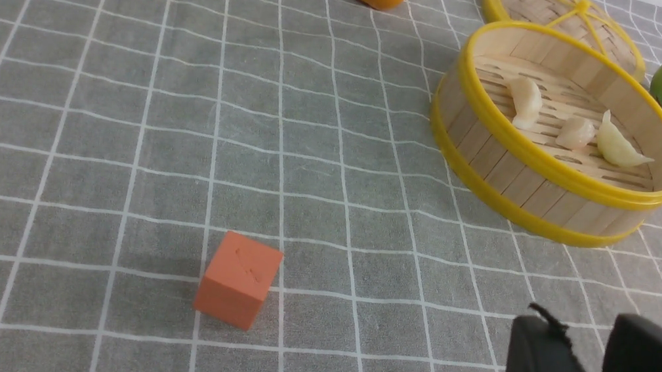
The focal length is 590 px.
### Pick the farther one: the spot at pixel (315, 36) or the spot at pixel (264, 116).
the spot at pixel (315, 36)

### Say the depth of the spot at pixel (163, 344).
about 0.32 metres

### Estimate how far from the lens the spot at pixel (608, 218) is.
about 0.45 metres

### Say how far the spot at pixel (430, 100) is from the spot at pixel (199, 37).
about 0.22 metres

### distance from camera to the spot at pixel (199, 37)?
about 0.51 metres

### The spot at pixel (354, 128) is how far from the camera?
about 0.50 metres

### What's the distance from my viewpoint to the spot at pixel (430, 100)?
about 0.57 metres

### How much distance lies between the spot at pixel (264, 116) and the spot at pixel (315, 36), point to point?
about 0.14 metres

